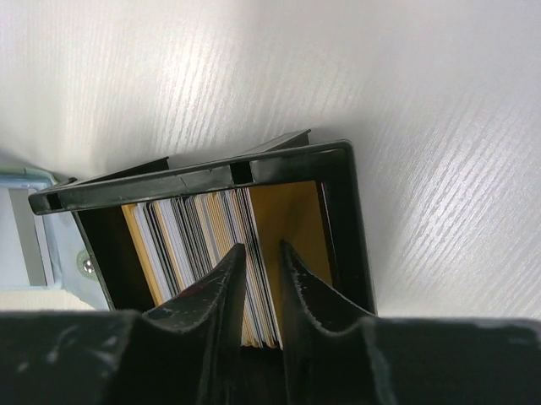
Point (390, 282) is farther from the camera than point (218, 216) by 4 centimeters.
The image puts point (316, 42) at a depth of 16 centimeters.
The range from the camera to point (459, 172) is 16 centimeters.
The estimated depth of point (526, 148) from the camera is 14 centimeters.
